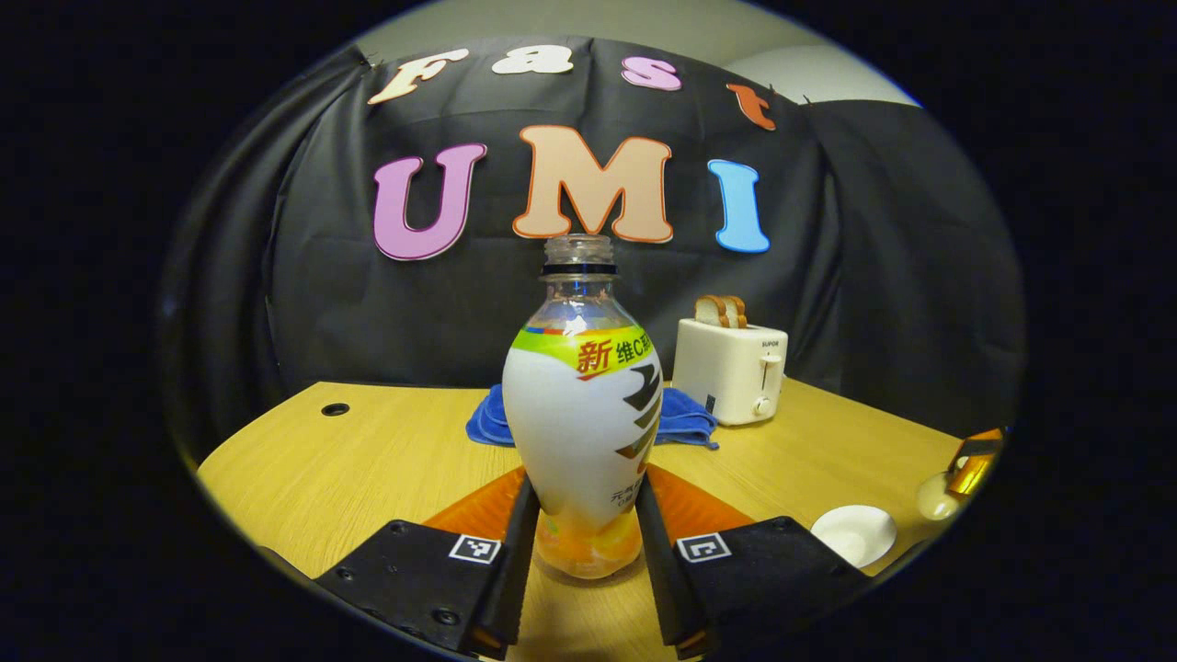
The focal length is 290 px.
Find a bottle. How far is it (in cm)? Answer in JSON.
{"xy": [582, 369], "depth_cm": 8.3}
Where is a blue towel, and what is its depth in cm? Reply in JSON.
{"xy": [688, 424], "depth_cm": 37.9}
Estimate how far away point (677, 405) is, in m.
0.420
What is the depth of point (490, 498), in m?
0.098
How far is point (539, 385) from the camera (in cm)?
8.6
